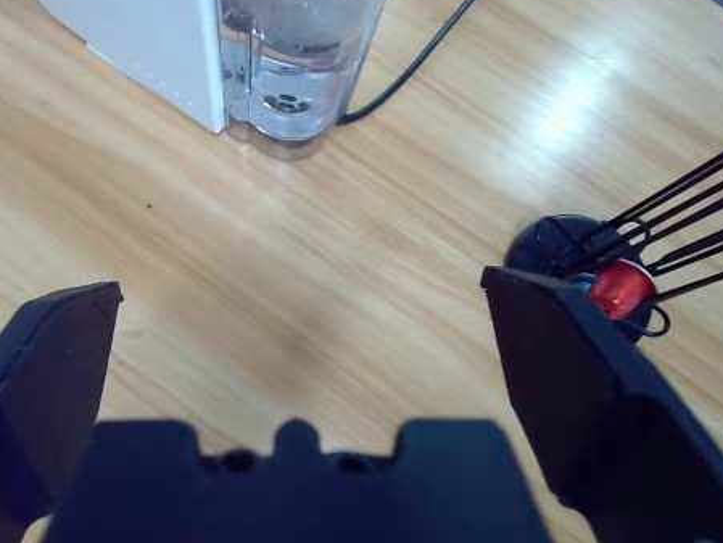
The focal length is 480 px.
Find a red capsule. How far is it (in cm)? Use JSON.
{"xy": [619, 289], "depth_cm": 28.2}
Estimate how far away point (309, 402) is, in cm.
31.5
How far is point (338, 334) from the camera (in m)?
0.33
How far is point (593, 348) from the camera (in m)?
0.08
